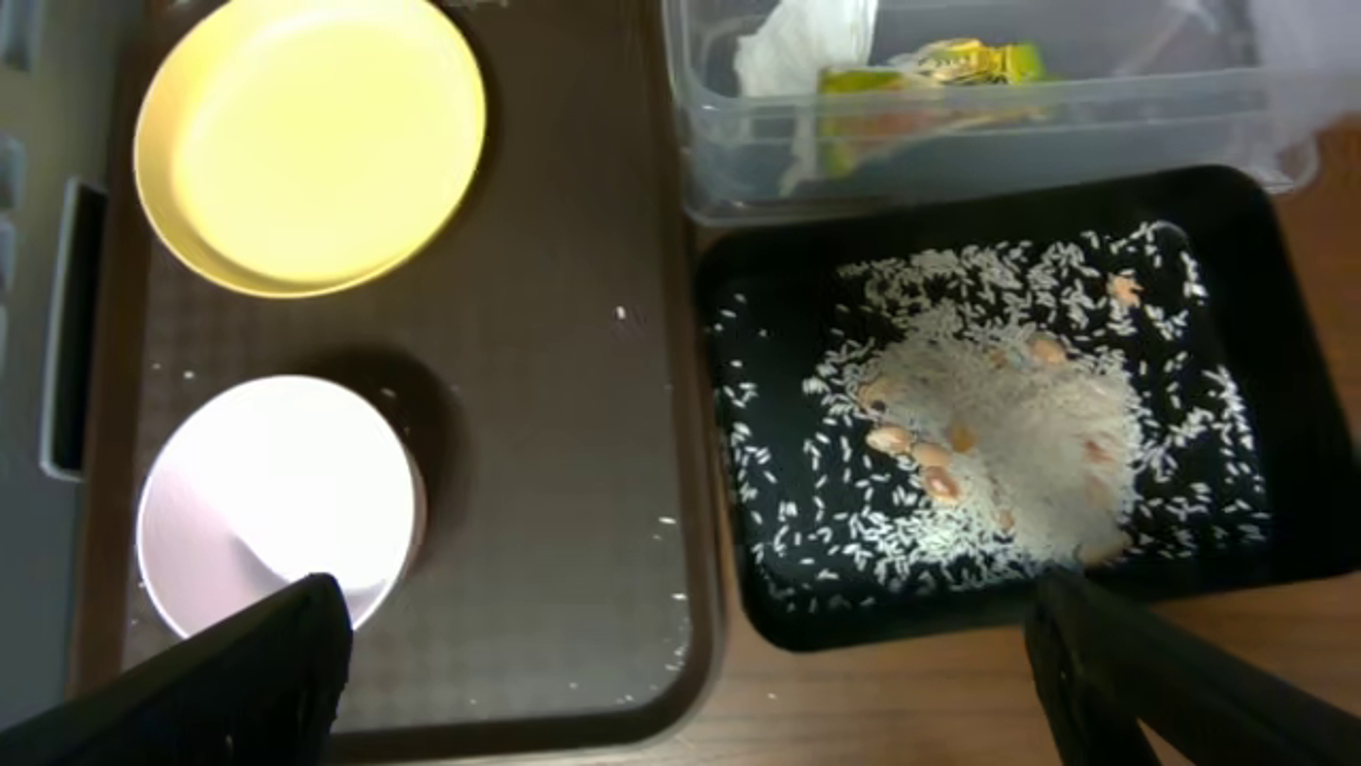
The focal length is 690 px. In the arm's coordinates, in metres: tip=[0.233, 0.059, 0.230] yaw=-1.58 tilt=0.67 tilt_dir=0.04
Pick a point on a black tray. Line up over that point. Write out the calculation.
Black tray: pixel (1277, 426)
Spot straight below the gripper: (694, 573)
Gap right in the picture ≈ 0.274 m
Gap up in the picture ≈ 0.069 m
Picture right, in the arm's axes = (cos(yaw), sin(yaw)) = (cos(-1.58), sin(-1.58)) = (-0.009, -1.000)
Picture up, in the arm's axes = (-sin(yaw), cos(yaw)) = (1.000, -0.009)
Move = gap right * picture right + gap up * picture up = 0.274 * (-0.009, -1.000) + 0.069 * (1.000, -0.009) = (0.067, -0.275) m
New position = tip + move = (0.233, 0.059) + (0.067, -0.275) = (0.300, -0.216) m
Length of the move = sqrt(0.067^2 + (-0.275)^2) = 0.283 m
Already lined up (within 0.02 m)? 0.283 >= 0.02, so no
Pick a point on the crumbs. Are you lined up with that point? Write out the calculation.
Crumbs: pixel (989, 435)
Spot straight below the gripper: (694, 573)
Gap right in the picture ≈ 0.143 m
Gap up in the picture ≈ 0.065 m
Picture right, in the arm's axes = (cos(yaw), sin(yaw)) = (cos(-1.58), sin(-1.58)) = (-0.009, -1.000)
Picture up, in the arm's axes = (-sin(yaw), cos(yaw)) = (1.000, -0.009)
Move = gap right * picture right + gap up * picture up = 0.143 * (-0.009, -1.000) + 0.065 * (1.000, -0.009) = (0.064, -0.144) m
New position = tip + move = (0.233, 0.059) + (0.064, -0.144) = (0.297, -0.085) m
Length of the move = sqrt(0.064^2 + (-0.144)^2) = 0.158 m
Lined up (within 0.02 m)? 0.158 >= 0.02, so no
